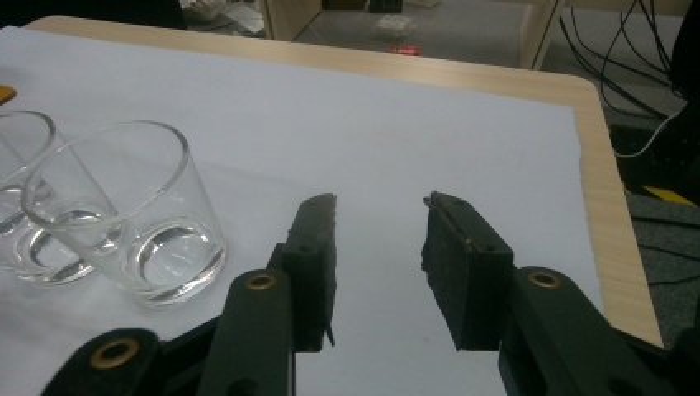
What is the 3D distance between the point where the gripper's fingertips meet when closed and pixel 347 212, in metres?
0.14

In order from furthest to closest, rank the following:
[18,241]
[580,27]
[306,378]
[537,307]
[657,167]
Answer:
[580,27], [657,167], [18,241], [306,378], [537,307]

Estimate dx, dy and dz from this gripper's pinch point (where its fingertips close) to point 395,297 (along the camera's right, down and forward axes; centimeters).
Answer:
(1.8, 5.2, 9.9)

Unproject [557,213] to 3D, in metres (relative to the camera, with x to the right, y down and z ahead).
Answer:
(0.145, 0.010, 0.249)

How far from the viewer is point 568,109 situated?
327 mm

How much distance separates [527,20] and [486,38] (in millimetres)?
221

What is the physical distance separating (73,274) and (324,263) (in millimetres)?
228

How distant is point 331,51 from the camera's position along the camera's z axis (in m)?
0.46

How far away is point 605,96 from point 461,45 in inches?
27.78

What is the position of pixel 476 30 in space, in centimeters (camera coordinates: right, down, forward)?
(68.8, -91.9, 194.8)

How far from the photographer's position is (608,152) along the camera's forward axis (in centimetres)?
31.8

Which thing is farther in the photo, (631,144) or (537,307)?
(631,144)

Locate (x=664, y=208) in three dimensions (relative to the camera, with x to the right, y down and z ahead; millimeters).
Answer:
(951, 30, 1077)

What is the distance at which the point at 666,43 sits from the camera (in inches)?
65.59

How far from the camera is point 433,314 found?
20.5cm

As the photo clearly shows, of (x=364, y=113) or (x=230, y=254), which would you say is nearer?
(x=230, y=254)

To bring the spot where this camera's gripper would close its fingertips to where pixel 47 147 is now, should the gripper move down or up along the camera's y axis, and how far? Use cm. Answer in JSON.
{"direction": "up", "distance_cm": 3.2}

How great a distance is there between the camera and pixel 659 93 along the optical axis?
1495 millimetres

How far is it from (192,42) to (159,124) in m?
0.37

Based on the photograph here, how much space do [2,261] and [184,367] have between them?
0.736ft

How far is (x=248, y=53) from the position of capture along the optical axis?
46.4 centimetres

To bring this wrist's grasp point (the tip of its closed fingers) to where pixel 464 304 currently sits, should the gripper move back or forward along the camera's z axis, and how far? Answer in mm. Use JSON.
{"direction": "back", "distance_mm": 37}

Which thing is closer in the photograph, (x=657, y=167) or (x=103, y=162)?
(x=103, y=162)

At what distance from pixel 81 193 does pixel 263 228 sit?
0.10 meters

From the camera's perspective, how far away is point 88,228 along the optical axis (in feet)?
0.48

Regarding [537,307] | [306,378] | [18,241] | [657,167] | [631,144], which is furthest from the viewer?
[631,144]

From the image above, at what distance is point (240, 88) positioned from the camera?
0.37m
